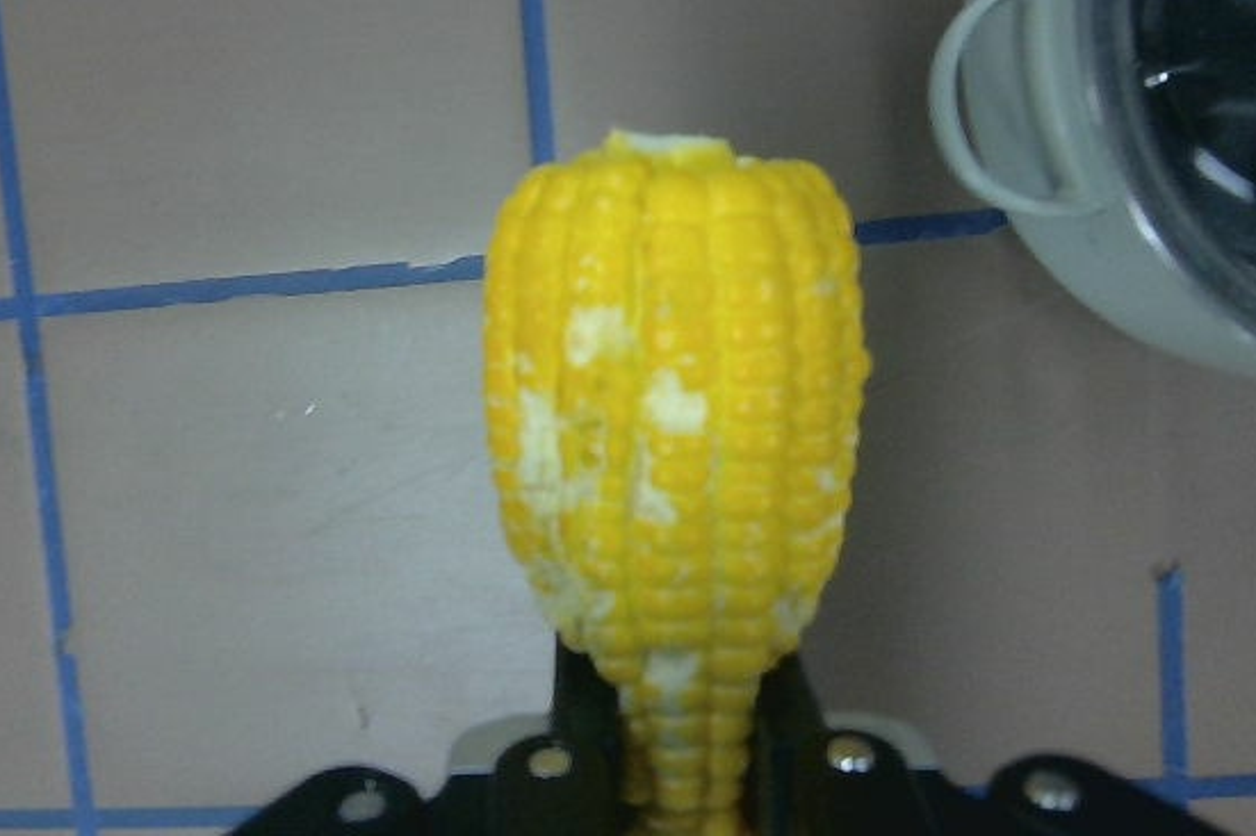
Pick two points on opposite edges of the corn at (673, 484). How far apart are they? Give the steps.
Real size ≈ 4.1 cm
Endpoints: (494, 477), (847, 491)
Size in pixels = √((847 - 494)² + (491 - 477)²) = 353 px
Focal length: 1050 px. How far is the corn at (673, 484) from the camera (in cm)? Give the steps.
Depth = focal length · real size / size in pixels = 1050 · 4.1 / 353 = 12.2 cm
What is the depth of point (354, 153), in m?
0.432
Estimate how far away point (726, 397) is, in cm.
11.6
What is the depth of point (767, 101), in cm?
41.1
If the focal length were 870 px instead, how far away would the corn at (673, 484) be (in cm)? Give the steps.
Depth = focal length · real size / size in pixels = 870 · 4.1 / 353 = 10.1 cm
